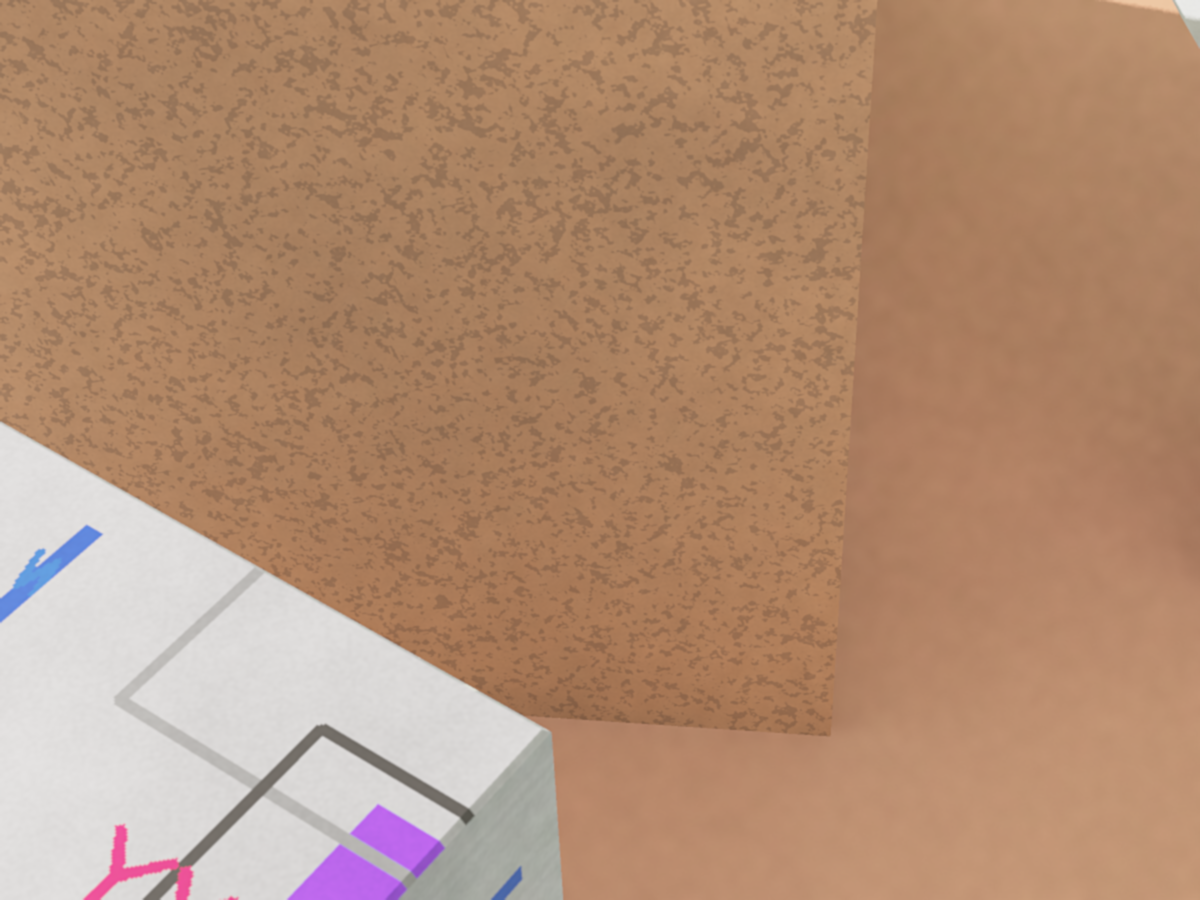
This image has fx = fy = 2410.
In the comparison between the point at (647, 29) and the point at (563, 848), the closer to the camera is the point at (647, 29).
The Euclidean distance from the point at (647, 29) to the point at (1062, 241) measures 10.6 inches.
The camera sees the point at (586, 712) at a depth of 20.9 inches.
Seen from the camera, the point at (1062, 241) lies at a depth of 25.3 inches.
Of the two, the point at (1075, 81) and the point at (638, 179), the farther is the point at (1075, 81).
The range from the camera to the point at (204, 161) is 17.0 inches.
